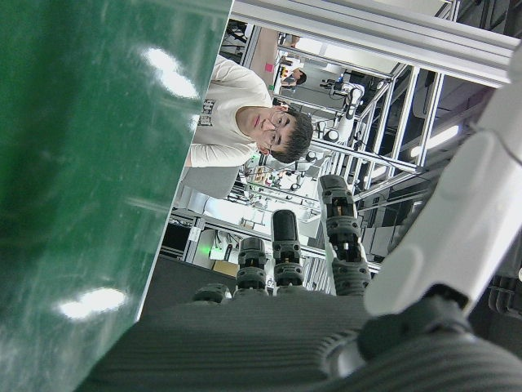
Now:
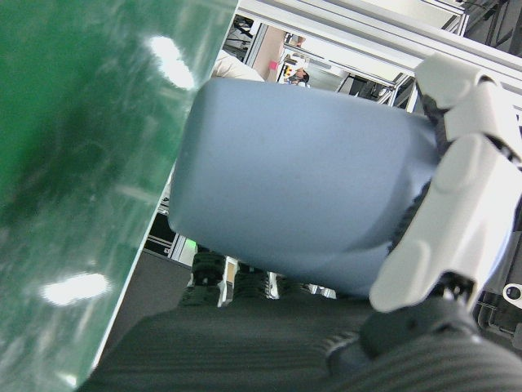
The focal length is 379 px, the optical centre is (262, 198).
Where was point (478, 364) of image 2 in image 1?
on the gripper
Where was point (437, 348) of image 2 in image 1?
on the gripper
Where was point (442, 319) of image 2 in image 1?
on the gripper
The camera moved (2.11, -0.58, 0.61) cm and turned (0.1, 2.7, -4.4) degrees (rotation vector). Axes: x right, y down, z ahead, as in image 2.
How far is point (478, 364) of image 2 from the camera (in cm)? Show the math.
Match in image 1: it moves with the camera, so can't triangulate
Depth ≈ 7.8 cm
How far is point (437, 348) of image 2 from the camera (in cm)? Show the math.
Match in image 1: it moves with the camera, so can't triangulate
Depth ≈ 8.1 cm
